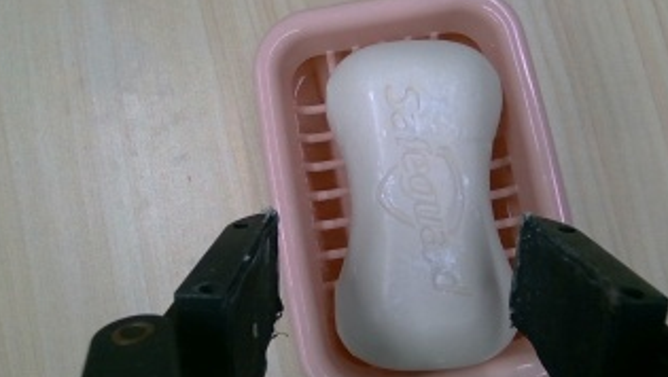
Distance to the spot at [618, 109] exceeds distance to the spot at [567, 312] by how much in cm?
9.4 cm
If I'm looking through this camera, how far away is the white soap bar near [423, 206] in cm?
12.0 cm
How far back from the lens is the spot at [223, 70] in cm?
17.9 cm
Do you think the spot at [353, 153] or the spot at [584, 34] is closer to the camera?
the spot at [353, 153]
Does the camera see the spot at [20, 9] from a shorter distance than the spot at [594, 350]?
no
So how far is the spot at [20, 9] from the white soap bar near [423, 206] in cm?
17.9 cm
